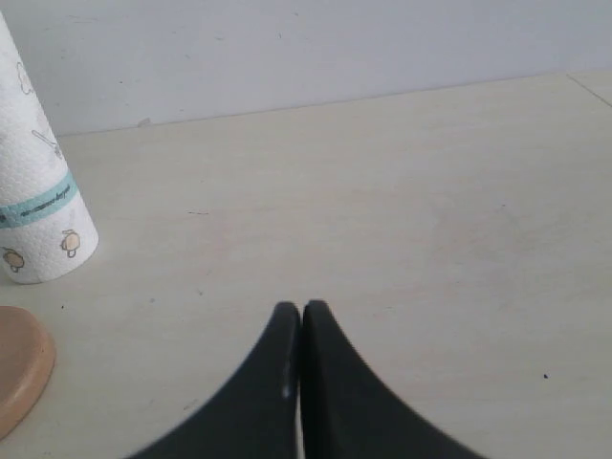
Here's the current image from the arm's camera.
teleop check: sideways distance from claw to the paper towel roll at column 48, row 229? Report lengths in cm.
21.1 left
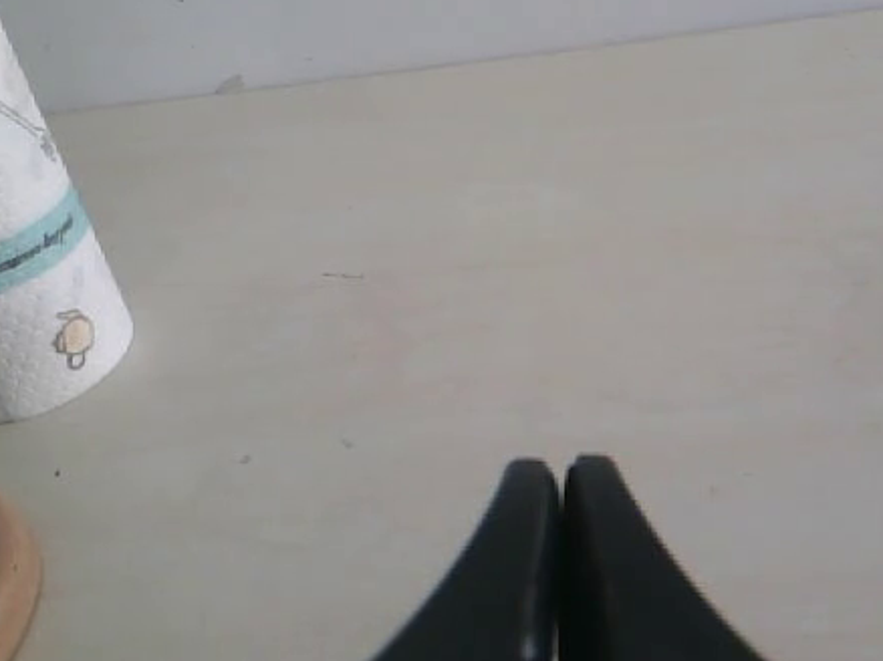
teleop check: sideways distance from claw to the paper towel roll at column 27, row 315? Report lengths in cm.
21.2 left
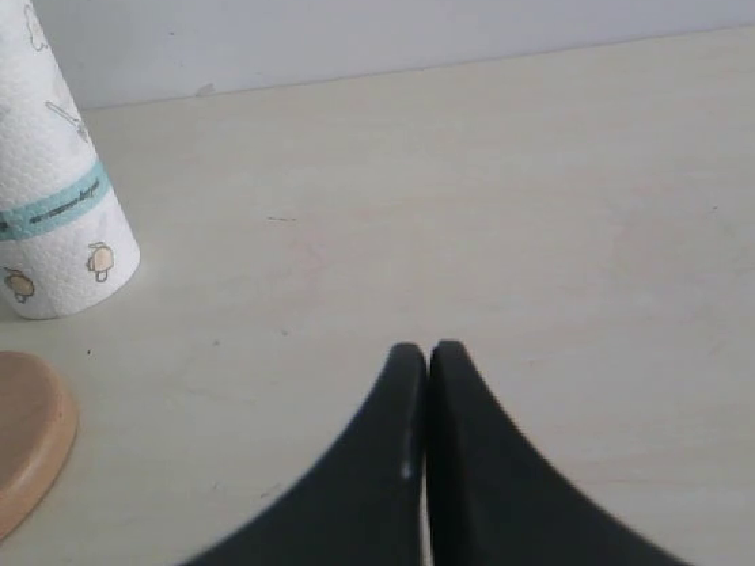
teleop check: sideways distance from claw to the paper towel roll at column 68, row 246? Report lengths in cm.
21.2 left
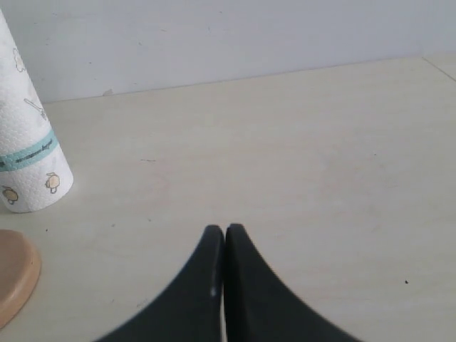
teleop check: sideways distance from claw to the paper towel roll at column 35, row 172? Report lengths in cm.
21.1 left
